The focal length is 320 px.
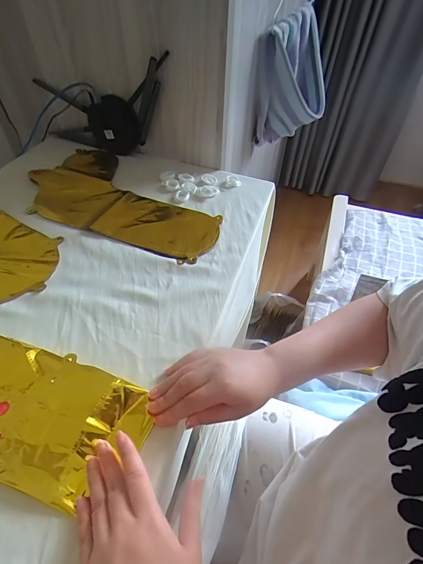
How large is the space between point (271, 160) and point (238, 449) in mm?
884

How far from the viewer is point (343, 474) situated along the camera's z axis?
307mm

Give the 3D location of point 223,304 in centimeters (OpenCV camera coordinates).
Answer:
(1.7, 3.2, 45.6)

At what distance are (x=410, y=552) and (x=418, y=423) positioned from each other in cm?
8.7

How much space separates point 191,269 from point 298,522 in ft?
1.152

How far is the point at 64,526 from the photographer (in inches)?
11.32

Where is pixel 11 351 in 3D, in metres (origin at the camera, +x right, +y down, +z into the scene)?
(-0.245, 0.085, 0.388)

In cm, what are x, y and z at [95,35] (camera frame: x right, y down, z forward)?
(-21.6, -45.7, 58.8)

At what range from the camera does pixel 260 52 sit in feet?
2.261

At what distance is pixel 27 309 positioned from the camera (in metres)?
0.440

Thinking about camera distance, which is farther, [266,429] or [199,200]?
[199,200]

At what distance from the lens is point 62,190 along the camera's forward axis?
61.8 centimetres

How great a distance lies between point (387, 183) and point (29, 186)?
2121mm

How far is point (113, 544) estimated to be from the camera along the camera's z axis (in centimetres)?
25.7

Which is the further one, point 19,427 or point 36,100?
point 36,100

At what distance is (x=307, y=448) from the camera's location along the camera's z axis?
47.9 cm

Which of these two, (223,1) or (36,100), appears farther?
(36,100)

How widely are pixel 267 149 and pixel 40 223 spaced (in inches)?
29.70

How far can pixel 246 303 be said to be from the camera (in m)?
0.644

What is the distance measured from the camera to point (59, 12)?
58.8cm

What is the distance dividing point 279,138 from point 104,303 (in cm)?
78.4

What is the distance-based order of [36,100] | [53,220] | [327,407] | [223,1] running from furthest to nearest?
[36,100]
[327,407]
[53,220]
[223,1]

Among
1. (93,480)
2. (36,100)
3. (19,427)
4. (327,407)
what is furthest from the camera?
(36,100)
